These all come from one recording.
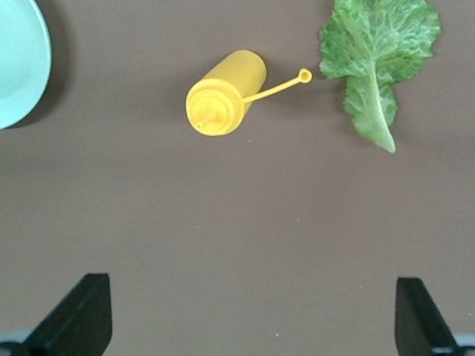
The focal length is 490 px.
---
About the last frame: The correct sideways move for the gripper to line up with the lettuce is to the right.
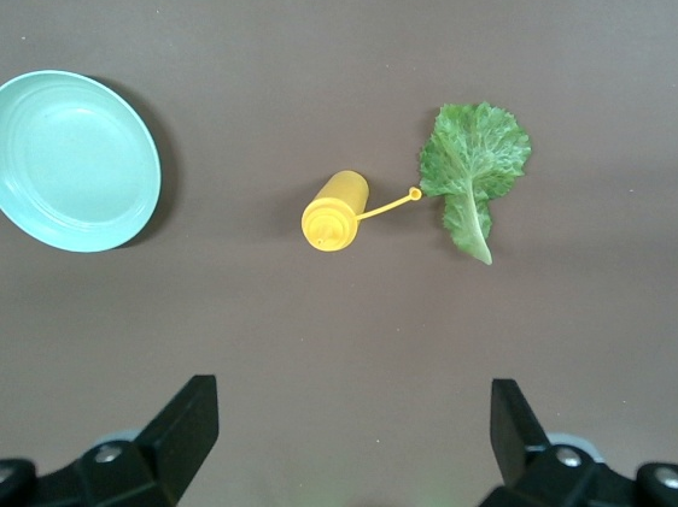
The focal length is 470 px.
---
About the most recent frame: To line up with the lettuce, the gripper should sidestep right.
